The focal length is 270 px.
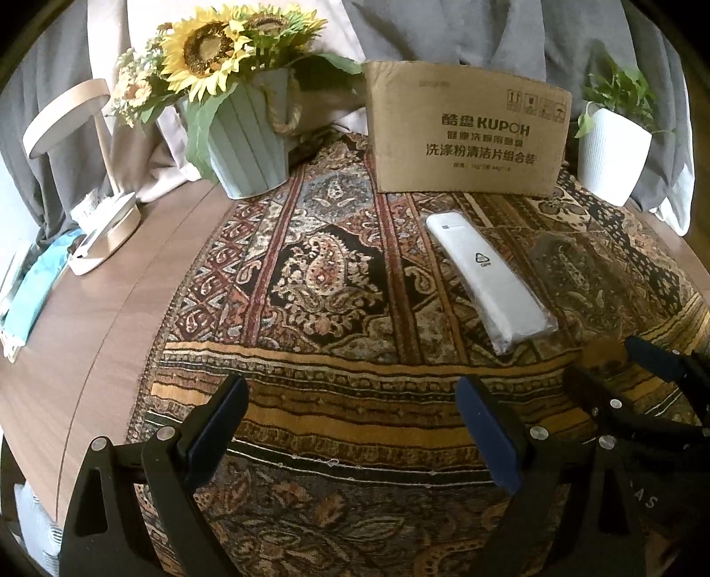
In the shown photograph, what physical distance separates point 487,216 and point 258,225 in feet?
0.780

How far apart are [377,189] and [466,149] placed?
10.8 cm

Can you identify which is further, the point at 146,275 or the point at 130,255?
the point at 130,255

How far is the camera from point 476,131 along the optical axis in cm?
21.6

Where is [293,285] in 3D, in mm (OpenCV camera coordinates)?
(-44, -12, 202)

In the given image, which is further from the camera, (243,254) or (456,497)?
(243,254)

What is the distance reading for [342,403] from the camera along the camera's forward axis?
0.451 ft

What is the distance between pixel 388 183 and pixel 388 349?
19.5cm

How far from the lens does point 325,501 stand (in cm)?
10.3

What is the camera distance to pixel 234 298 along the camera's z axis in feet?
0.652

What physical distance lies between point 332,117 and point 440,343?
17.10 inches

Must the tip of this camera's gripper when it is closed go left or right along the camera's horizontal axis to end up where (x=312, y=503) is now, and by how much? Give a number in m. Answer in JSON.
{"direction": "left", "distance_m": 0.019}

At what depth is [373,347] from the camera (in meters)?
0.159

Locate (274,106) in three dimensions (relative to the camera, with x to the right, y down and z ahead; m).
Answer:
(-0.090, -0.226, 0.248)

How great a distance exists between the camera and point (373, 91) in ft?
0.646

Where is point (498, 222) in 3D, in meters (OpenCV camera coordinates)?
(0.145, -0.079, 0.236)

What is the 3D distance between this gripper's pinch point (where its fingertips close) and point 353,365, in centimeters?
2.2

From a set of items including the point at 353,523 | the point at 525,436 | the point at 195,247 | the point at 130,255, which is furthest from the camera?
the point at 130,255

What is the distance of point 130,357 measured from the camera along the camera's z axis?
0.559ft

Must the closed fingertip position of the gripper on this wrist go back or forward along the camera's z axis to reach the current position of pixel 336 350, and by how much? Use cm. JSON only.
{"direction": "forward", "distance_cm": 3.0}

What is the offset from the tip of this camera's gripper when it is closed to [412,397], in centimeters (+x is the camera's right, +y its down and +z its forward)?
(3.2, 1.6, 0.5)

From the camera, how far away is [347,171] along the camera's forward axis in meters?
0.341

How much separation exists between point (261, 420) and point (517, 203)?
328 mm

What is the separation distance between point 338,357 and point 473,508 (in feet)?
0.369

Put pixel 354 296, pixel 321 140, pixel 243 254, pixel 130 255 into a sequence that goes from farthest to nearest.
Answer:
1. pixel 321 140
2. pixel 130 255
3. pixel 243 254
4. pixel 354 296

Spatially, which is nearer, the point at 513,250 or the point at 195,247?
the point at 513,250

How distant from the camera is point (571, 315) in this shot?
0.153 metres
